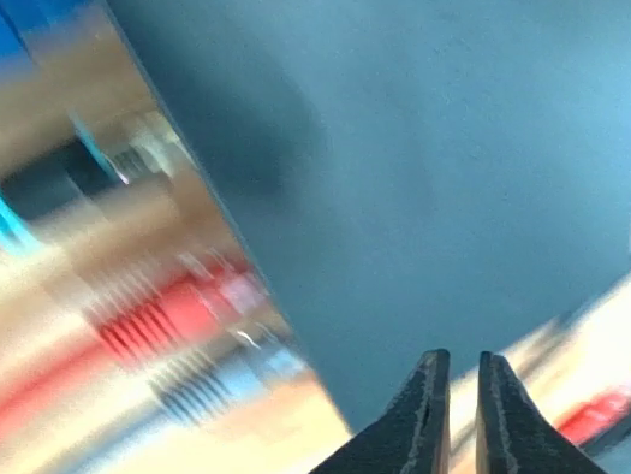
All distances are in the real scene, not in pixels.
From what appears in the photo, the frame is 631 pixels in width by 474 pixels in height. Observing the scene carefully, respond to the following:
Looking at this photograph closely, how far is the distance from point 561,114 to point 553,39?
0.02 metres

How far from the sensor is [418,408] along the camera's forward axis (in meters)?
0.11

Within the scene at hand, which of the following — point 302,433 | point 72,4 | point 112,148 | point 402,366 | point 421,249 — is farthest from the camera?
point 302,433

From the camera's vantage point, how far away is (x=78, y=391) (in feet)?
0.65

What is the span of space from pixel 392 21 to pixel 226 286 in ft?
0.27

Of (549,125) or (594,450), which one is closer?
(549,125)

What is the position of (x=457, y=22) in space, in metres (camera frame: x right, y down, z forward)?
(0.026, -0.040, 0.144)

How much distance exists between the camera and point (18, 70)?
142 mm

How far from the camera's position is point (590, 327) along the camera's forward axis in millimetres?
294

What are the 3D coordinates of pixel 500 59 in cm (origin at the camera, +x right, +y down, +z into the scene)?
(3.7, -3.5, 15.3)

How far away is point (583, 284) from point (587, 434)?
0.592ft

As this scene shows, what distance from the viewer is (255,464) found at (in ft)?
0.83

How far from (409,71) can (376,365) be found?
0.08 m

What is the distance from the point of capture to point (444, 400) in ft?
0.37

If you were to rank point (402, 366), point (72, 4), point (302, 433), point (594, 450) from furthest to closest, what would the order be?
point (594, 450)
point (302, 433)
point (402, 366)
point (72, 4)

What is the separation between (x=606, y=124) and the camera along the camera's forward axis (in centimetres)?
17.7

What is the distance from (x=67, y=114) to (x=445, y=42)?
0.07m

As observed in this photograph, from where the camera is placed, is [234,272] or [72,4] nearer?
[72,4]

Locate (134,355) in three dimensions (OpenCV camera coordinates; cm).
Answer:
(-4.2, 2.9, 19.8)

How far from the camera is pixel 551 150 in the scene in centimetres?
17.5

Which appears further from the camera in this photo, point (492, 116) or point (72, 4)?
point (492, 116)

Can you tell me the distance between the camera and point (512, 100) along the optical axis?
16.1cm

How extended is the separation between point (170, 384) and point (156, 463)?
0.03m
